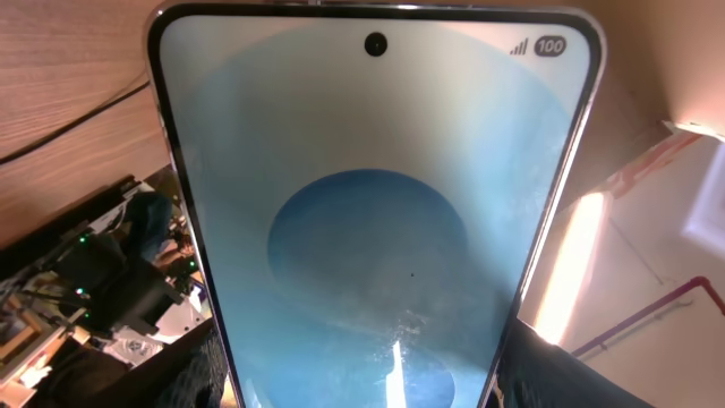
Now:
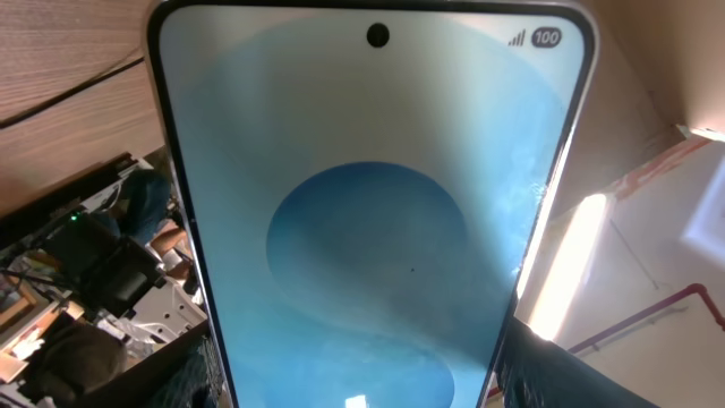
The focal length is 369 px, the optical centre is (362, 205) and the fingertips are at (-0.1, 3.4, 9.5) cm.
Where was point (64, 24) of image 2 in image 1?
[75, 59]
